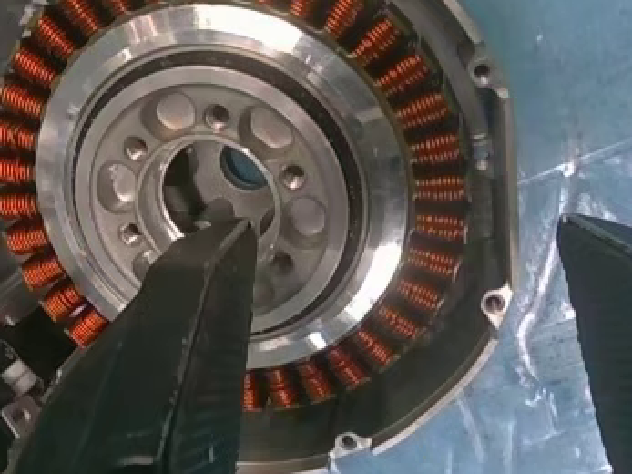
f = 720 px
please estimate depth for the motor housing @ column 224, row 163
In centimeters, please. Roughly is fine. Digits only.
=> 12
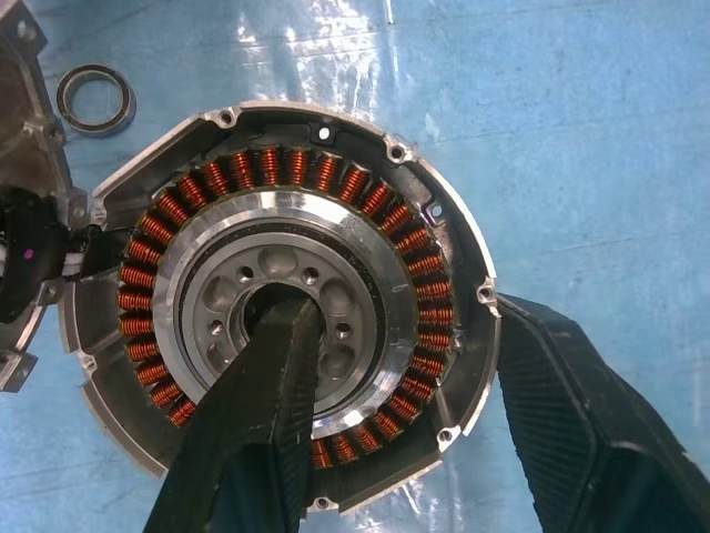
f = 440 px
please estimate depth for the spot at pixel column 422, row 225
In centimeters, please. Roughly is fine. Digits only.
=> 10
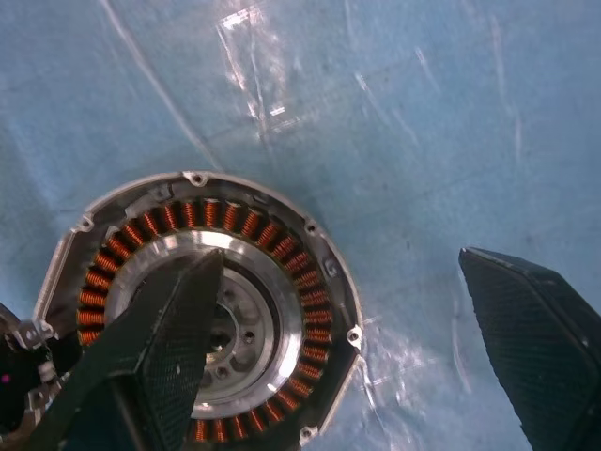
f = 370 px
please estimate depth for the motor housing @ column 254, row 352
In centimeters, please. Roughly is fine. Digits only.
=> 11
